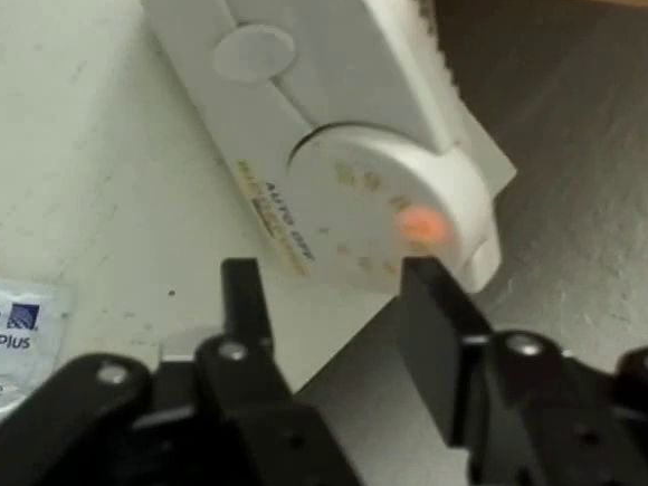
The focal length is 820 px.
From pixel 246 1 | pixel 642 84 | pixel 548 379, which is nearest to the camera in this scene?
pixel 548 379

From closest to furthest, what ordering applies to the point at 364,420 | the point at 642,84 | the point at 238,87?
the point at 238,87
the point at 364,420
the point at 642,84

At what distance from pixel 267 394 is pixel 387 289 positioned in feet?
0.406

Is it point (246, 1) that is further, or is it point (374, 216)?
point (374, 216)

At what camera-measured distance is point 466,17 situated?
0.460m

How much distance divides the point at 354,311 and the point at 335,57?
0.127 meters

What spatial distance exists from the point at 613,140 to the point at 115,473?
28.5cm

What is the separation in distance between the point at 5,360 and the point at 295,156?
116 mm

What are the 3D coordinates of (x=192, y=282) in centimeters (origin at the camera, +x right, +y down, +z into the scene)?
(-4.4, 1.3, 27.1)

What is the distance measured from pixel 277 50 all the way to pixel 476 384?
0.097 meters

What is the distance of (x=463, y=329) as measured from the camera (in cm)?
14.2

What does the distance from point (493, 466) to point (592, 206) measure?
0.228m

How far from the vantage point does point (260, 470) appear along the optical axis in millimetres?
92

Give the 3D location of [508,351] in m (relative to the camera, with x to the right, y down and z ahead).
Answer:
(0.028, 0.016, 0.132)

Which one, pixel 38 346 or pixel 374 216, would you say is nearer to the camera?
pixel 374 216

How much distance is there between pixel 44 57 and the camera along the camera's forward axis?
224mm

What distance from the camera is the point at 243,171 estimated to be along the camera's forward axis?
0.792 ft

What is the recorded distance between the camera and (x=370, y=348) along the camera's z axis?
13.76 inches

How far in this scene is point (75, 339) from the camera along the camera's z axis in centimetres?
26.2

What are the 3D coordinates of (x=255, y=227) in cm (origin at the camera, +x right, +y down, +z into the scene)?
(-2.3, -0.5, 27.0)

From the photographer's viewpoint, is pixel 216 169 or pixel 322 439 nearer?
pixel 322 439

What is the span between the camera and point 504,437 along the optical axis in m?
0.116

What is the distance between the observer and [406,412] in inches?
12.75
